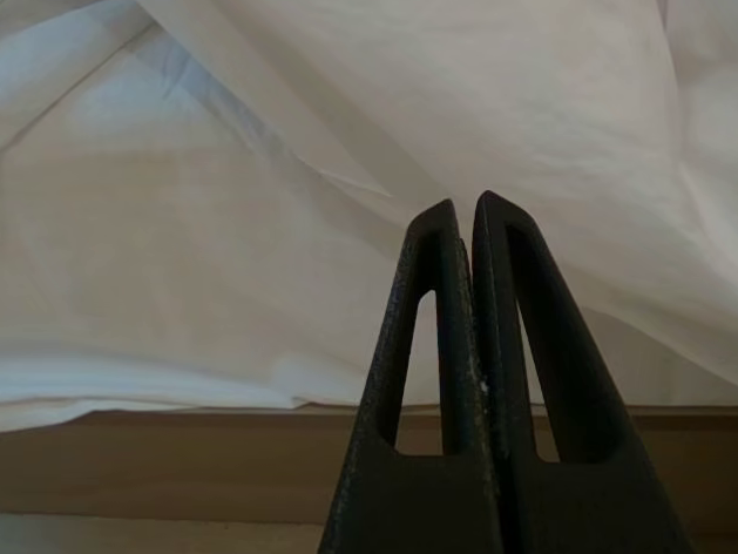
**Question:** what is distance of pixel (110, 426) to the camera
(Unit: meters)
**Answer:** 0.639

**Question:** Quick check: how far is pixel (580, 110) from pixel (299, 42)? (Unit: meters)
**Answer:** 0.114

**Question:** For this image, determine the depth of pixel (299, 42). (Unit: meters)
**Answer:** 0.304

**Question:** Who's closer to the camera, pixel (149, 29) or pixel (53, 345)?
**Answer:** pixel (149, 29)

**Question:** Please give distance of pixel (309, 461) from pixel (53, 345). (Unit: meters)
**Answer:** 0.219

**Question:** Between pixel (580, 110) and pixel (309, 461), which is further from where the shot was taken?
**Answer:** pixel (309, 461)

